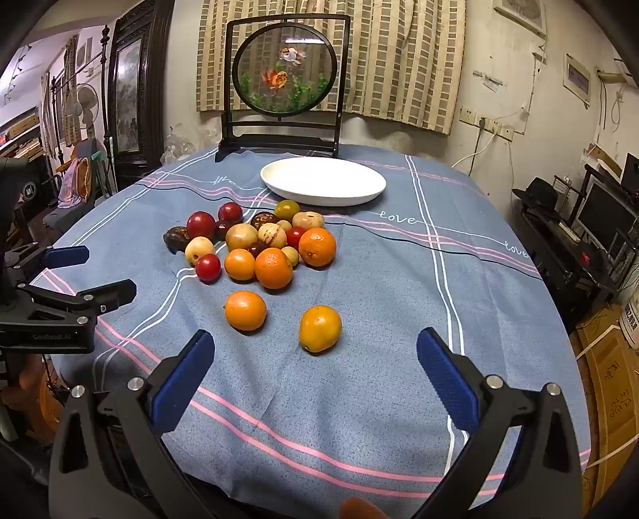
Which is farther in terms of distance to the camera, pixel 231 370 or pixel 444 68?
pixel 444 68

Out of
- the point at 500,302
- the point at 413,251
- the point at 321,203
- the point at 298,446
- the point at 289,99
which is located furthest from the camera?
the point at 289,99

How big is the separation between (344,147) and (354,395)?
2.496ft

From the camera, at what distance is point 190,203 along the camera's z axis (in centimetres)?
41.3

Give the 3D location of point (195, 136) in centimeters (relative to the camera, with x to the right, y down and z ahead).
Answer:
(-82.2, -84.3, 136.9)

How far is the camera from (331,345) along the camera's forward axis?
20.1 cm

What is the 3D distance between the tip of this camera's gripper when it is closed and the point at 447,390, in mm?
75

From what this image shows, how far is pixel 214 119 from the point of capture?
1281 millimetres

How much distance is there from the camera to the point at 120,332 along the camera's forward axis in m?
0.182

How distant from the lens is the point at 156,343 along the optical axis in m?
0.183

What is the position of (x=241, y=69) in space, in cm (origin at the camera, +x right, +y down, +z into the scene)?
(-21.9, -55.3, 52.5)

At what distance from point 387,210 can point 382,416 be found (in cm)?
35.8

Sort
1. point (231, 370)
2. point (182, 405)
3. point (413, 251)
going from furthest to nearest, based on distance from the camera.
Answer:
1. point (413, 251)
2. point (231, 370)
3. point (182, 405)

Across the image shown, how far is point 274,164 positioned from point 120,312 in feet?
1.425

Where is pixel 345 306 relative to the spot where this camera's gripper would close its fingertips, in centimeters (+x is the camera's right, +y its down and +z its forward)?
(2.9, 1.1, 12.1)

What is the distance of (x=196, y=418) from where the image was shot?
0.456 ft

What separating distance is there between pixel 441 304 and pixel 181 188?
523mm

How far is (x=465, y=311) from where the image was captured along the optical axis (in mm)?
248

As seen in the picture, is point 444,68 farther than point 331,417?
Yes

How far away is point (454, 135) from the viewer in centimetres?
101.8

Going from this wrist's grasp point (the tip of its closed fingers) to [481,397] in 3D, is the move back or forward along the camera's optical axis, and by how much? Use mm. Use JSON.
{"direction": "back", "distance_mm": 74}

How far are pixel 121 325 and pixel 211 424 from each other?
0.483 feet

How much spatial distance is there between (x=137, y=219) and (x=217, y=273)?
10.24 inches

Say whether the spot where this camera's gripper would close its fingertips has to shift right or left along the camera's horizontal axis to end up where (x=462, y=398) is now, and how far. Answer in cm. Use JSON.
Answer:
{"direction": "right", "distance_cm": 4.7}

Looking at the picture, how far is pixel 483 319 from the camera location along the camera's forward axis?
0.774 ft

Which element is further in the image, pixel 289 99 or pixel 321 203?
pixel 289 99

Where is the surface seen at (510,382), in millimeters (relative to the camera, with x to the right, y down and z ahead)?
(200, 126, 169)
